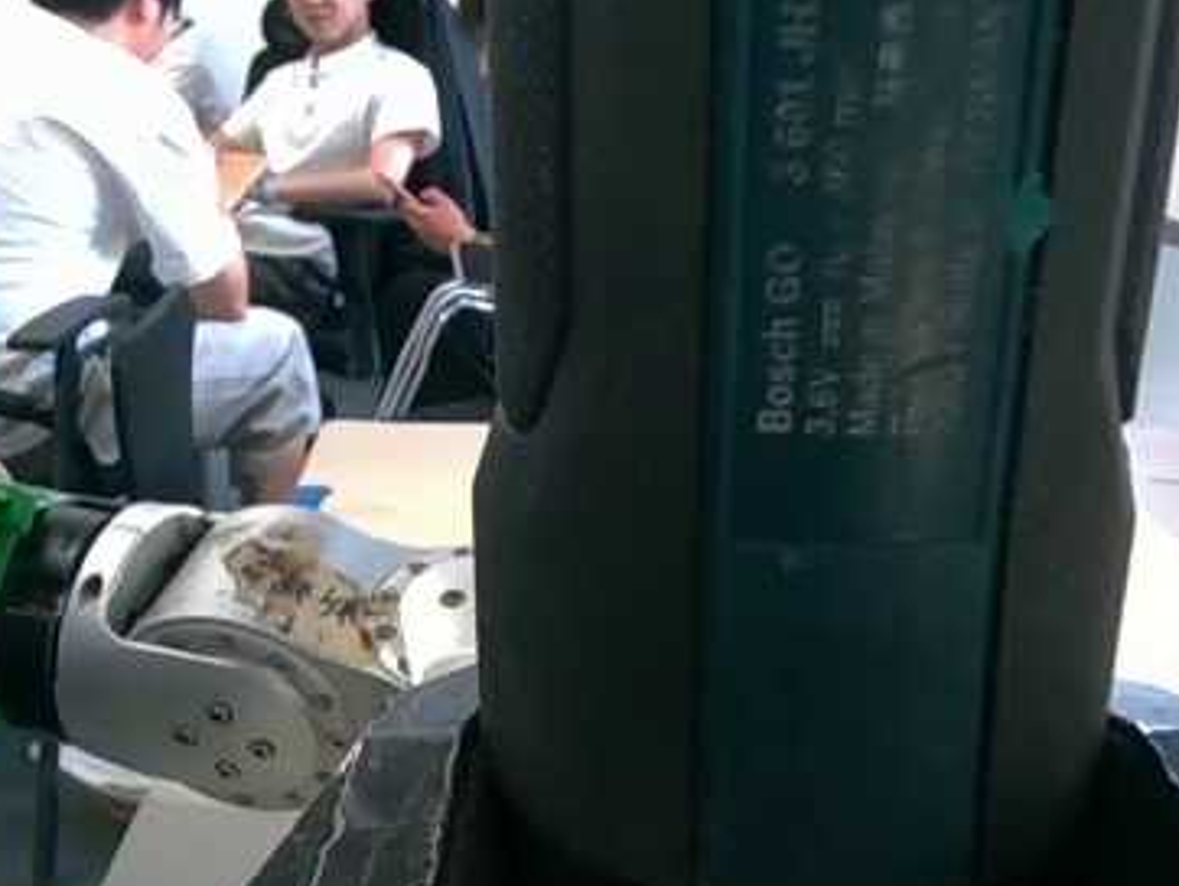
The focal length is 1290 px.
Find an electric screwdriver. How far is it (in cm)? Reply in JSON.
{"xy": [838, 43], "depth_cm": 5.7}
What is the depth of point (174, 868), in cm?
29.9
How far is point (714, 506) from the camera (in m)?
0.062
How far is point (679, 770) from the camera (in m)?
0.067
